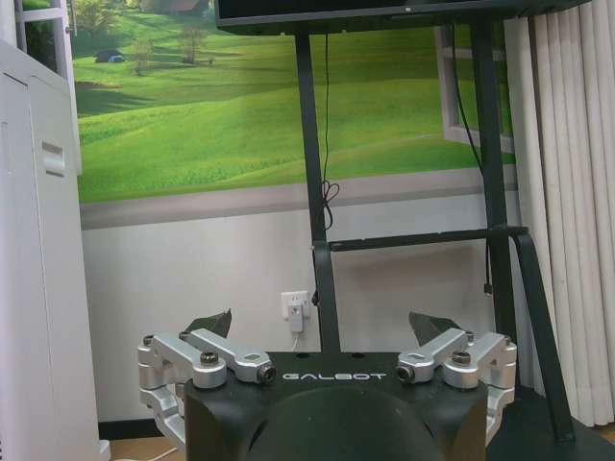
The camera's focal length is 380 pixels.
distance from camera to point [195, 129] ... 118.1 centimeters.
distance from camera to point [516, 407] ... 100.4 centimeters.
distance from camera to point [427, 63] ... 116.5 centimeters.
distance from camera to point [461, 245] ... 116.6 centimeters.
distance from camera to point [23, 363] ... 71.5 centimeters.
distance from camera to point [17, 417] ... 69.6 centimeters.
